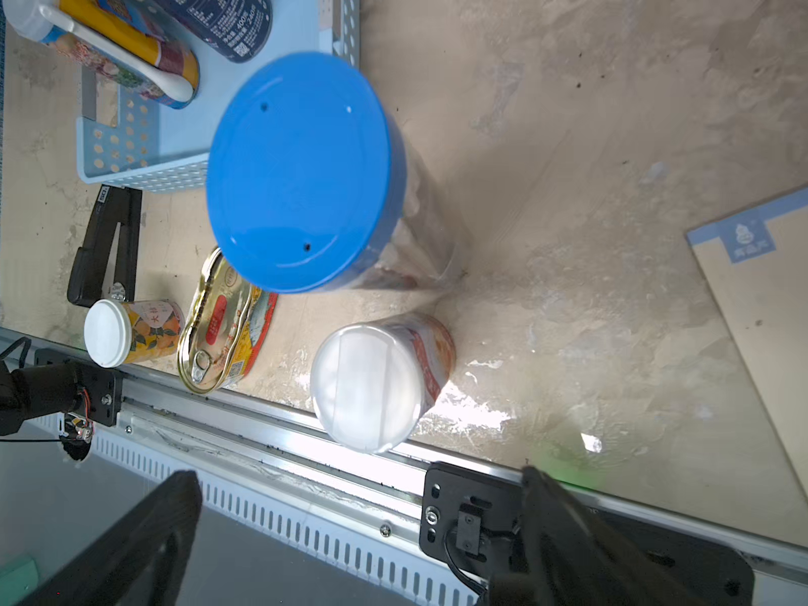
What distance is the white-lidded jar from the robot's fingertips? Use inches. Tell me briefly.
Estimated at 3.5 inches.
